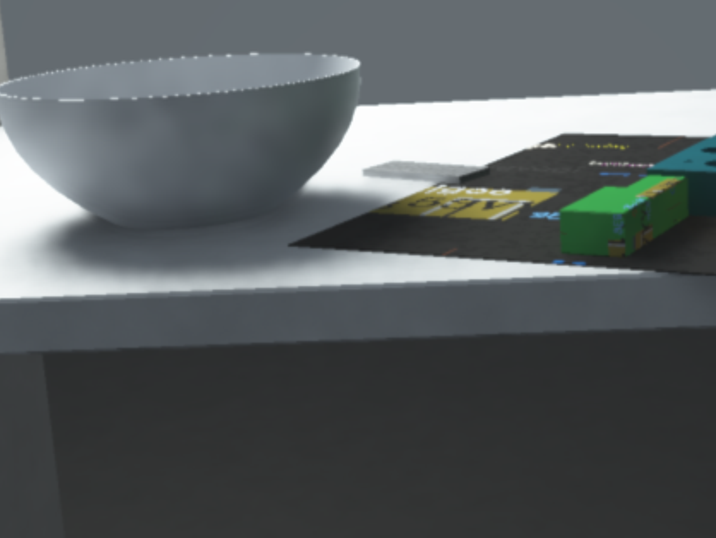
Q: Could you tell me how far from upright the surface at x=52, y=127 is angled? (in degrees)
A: 10
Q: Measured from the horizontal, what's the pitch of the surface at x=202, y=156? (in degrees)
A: 64
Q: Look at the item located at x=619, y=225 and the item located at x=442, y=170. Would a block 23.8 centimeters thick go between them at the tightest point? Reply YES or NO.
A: NO
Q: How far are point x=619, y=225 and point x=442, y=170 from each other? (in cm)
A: 25.8
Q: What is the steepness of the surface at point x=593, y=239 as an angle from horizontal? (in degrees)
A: 90
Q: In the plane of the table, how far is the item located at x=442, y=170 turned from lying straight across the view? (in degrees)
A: 39
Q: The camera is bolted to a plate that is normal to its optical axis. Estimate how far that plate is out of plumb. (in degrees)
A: 14
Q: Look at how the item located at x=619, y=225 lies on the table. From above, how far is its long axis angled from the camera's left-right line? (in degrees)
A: 59
